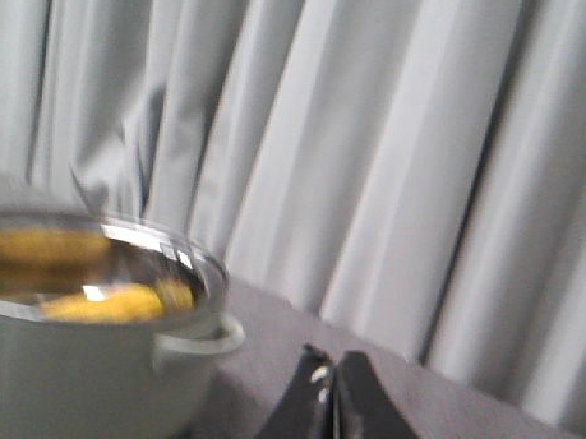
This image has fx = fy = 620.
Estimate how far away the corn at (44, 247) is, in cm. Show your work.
Actual size: about 3.6 cm
Edges: (44, 227), (44, 266)
Size in pixels = 266 - 227 = 39 px
Depth = focal length * actual size / size in pixels = 620 * 3.6 / 39 = 57.2 cm
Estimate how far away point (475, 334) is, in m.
0.773
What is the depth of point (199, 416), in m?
0.562
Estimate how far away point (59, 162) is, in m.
1.092
